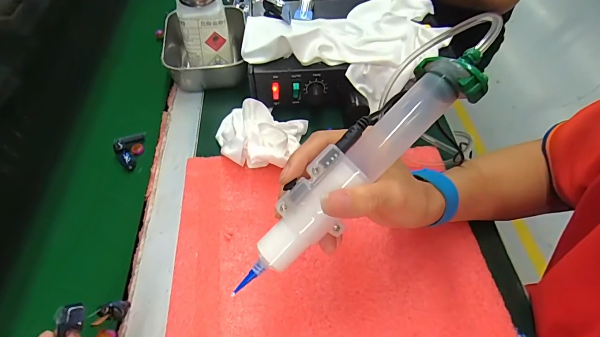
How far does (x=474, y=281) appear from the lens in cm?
29.3

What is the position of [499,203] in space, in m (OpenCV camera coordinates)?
(0.178, 0.031, 0.310)

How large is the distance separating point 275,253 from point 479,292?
0.188m

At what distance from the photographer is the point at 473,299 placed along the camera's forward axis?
0.935ft

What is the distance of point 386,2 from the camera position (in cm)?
44.1

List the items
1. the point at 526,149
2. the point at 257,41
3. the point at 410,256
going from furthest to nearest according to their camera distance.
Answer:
the point at 257,41 → the point at 526,149 → the point at 410,256

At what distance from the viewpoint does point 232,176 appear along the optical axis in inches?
13.91

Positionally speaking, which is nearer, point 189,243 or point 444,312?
point 444,312

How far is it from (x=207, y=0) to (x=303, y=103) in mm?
150

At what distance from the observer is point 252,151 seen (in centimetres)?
33.1

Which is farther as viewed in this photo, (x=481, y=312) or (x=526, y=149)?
(x=526, y=149)

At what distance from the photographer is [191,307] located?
27.5 centimetres

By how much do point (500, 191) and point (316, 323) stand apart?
0.195 m

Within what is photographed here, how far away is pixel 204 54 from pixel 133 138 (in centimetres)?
12.4

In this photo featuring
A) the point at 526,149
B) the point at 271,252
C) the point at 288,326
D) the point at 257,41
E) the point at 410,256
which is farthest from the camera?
the point at 257,41

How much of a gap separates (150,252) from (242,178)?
0.108 meters

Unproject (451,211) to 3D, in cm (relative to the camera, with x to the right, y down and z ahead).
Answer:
(11.8, 3.4, 27.1)

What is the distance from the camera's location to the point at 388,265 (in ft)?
0.985

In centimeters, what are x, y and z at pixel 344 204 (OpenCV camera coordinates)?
(2.5, 2.0, 19.7)

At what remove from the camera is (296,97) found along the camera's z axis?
40.4cm

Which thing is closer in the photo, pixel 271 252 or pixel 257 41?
pixel 271 252

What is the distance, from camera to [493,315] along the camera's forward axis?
0.277 metres

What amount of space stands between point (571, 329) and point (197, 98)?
418 millimetres
